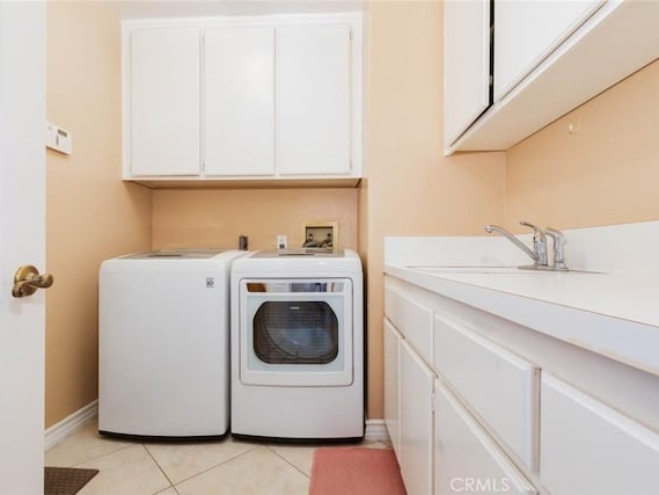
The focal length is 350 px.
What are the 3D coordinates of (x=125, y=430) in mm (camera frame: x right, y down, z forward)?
(-957, 860, 1665)

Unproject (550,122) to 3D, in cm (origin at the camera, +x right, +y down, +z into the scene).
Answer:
(85, -48, 133)

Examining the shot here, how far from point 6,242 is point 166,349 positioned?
1075 mm

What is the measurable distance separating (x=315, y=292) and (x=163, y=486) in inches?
38.0

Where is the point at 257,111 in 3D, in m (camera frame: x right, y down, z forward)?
(-0.42, -0.80, 2.06)

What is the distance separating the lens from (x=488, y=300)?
0.60 m

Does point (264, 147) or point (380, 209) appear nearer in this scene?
point (380, 209)

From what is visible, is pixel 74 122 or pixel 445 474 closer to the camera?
pixel 445 474

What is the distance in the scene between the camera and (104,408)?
1675 mm

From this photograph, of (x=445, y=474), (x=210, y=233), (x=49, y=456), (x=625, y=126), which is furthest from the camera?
(x=210, y=233)

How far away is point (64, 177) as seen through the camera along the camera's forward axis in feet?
5.60

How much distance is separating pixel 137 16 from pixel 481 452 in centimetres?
267

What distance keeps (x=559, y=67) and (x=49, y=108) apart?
201cm

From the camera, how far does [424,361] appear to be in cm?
98

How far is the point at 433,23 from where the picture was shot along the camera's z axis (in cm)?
170

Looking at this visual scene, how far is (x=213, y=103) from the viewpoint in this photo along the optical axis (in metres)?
2.07

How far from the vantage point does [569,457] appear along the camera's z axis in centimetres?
40

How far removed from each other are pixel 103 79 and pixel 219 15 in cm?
75

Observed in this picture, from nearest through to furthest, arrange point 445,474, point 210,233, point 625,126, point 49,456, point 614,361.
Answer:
point 614,361 < point 445,474 < point 625,126 < point 49,456 < point 210,233

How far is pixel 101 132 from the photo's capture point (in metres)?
1.96

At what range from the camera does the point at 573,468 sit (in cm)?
39

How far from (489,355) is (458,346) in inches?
5.6
